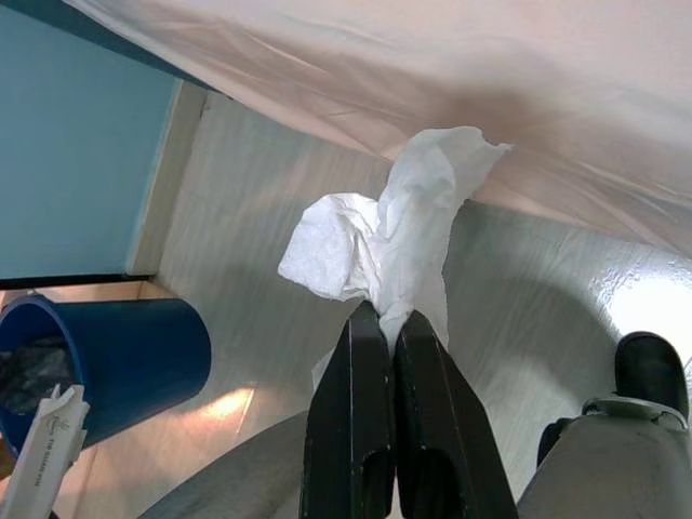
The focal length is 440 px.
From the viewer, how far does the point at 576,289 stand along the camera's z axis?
553 millimetres

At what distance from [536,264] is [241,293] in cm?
52.6

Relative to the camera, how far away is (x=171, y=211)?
36.99 inches

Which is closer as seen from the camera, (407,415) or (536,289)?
(407,415)

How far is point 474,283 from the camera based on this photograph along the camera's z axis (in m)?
0.609

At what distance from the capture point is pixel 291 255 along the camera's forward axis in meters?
0.126

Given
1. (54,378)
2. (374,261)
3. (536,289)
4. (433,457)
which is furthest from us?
(54,378)

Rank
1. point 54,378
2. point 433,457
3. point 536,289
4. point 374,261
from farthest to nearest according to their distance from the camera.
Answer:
point 54,378
point 536,289
point 374,261
point 433,457

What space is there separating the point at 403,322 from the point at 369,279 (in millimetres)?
19

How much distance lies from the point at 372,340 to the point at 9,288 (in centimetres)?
91.9

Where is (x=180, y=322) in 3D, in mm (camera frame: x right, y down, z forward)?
(-337, 143, 890)

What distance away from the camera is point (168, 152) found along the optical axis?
878mm

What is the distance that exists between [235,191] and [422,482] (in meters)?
0.826

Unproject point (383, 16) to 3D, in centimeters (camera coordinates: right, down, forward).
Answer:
(1.7, -10.4, 19.1)

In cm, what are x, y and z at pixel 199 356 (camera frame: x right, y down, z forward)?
(-29.6, 21.1, 88.8)

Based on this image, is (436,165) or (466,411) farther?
(436,165)

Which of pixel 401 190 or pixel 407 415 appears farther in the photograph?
pixel 401 190

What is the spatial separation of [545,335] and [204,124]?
739mm

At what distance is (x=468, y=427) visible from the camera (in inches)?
2.71

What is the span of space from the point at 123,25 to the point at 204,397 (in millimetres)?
733

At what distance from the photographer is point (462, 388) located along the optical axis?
75mm

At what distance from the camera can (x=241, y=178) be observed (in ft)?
2.758

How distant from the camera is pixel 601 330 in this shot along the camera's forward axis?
541mm
